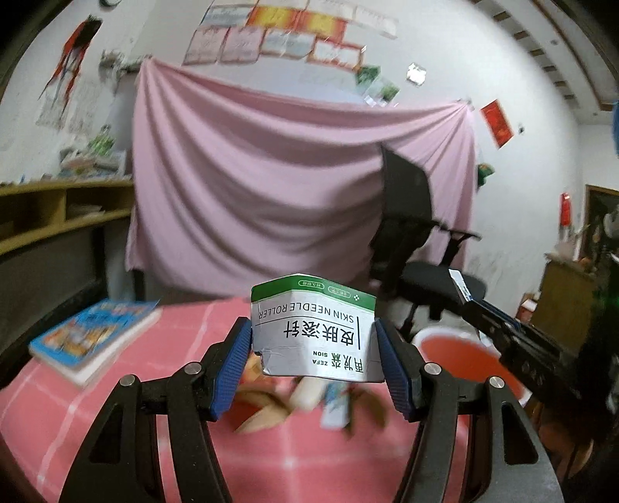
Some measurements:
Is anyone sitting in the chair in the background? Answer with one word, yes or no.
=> No
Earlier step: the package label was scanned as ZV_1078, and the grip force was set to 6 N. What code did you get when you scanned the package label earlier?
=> The package label was scanned as ZV_1078.
Camera-wise, the spot at pixel column 441, row 207 or the spot at pixel column 167, row 361, which is closer?
=> The closer one is the spot at pixel column 167, row 361.
Compute the depth of the spot at pixel column 222, row 303 in camera coordinates. Measure in inches.
=> Around 14.8 in.
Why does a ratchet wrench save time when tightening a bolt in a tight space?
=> It turns the bolt in one direction and swings back freely, so you don't have to lift it off and reposition it after each stroke.
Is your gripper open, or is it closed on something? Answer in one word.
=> Closed
What depth would a depth sensor at the camera report for the box @ column 314, row 327, in inches?
=> That's 3.8 in.
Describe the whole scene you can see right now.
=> Your gripper is holding a white and green box printed with upside-down text, above a table with a pink checked cover and some blurry items on it. A book with a blue cover lies on the left, and a black office chair stands behind the table. Pink cloth hangs across the white wall, with papers stuck up above it.
